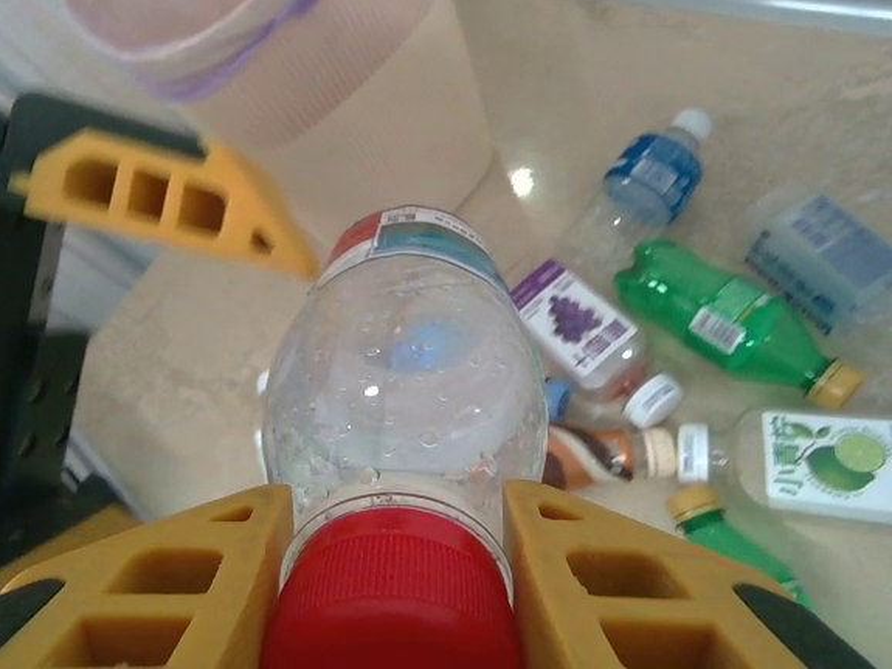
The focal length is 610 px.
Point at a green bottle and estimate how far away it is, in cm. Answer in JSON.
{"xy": [711, 308], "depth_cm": 40.3}
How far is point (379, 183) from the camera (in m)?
0.499
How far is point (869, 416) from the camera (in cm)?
35.7
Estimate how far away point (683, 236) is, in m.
0.497
